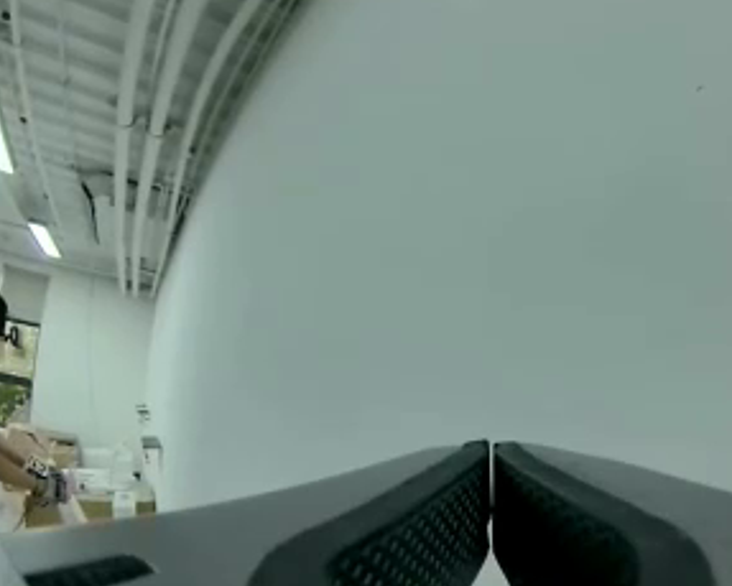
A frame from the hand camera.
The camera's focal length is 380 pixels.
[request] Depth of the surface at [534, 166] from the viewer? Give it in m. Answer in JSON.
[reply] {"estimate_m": 0.215}
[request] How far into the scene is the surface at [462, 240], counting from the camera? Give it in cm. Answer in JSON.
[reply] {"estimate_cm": 26.1}
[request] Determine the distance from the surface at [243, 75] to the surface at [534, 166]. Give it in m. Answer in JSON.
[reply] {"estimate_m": 1.868}
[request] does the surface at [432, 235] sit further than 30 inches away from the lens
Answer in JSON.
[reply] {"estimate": false}
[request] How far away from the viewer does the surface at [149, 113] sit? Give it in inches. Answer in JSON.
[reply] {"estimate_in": 73.2}
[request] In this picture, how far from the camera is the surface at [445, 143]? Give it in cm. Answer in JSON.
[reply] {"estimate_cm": 30.0}
